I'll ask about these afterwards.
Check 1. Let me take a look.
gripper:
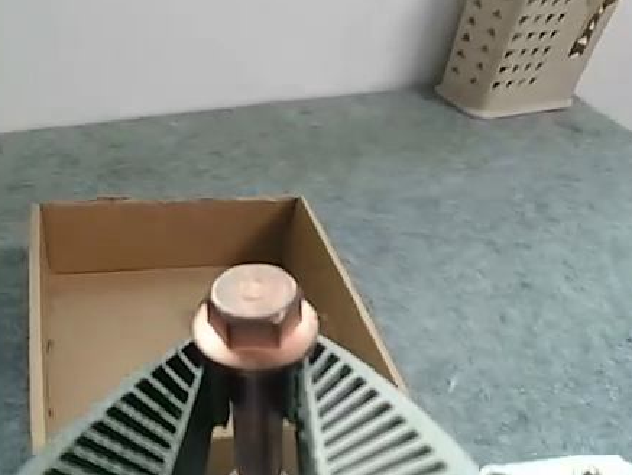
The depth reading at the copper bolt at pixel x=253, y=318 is 107 millimetres.
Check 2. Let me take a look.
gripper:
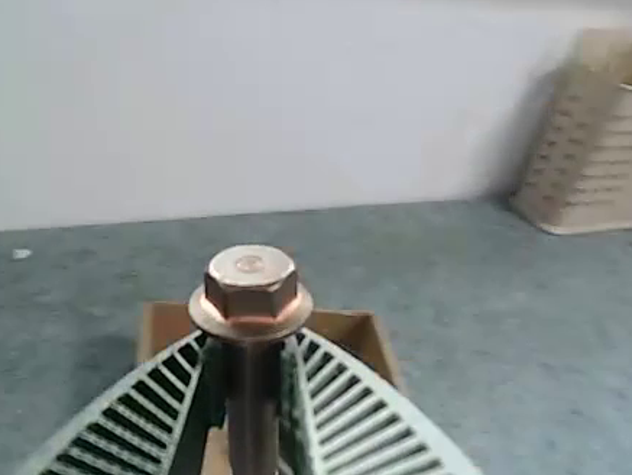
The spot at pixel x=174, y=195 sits 543 millimetres from the camera.
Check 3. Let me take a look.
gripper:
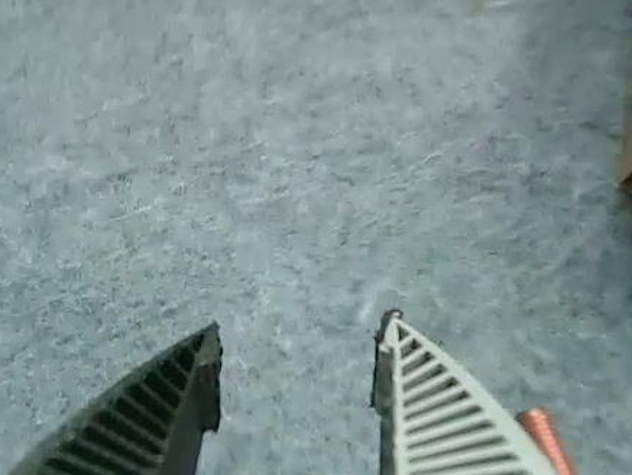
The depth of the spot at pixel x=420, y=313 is 194 millimetres.
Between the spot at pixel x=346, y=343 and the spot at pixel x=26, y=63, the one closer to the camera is the spot at pixel x=346, y=343.
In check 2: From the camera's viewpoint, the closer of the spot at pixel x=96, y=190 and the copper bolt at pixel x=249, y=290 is the copper bolt at pixel x=249, y=290.
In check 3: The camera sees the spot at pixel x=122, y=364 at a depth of 187 millimetres.
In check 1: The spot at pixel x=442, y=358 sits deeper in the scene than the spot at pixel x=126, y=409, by 287 millimetres.
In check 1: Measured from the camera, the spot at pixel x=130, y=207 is 353 millimetres away.
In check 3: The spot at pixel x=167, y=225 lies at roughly 203 millimetres from the camera.
